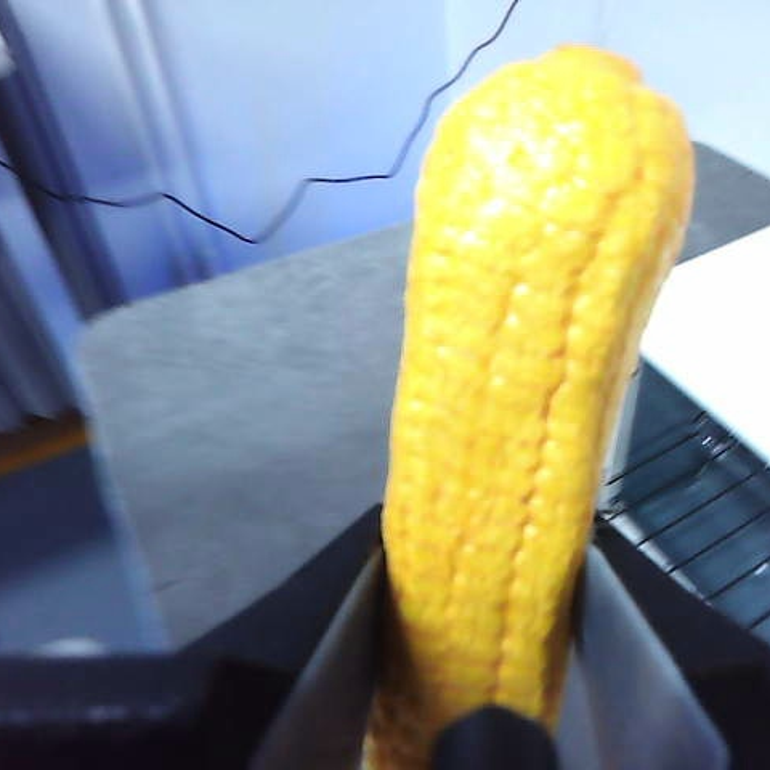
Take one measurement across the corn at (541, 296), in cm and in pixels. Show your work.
Physical span ~ 9.1 cm
Edges: (496, 703), (570, 48)
Span in the image = sqrt((570 - 496)**2 + (703 - 48)**2) = 659 px
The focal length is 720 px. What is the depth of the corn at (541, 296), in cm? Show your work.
Distance = focal length * physical span / span in the image = 720 * 9.1 / 659 = 9.9 cm
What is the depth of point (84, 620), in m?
1.41
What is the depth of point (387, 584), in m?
0.11
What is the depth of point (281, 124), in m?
1.36
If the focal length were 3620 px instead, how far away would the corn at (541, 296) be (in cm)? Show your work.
Distance = focal length * physical span / span in the image = 3620 * 9.1 / 659 = 50.0 cm
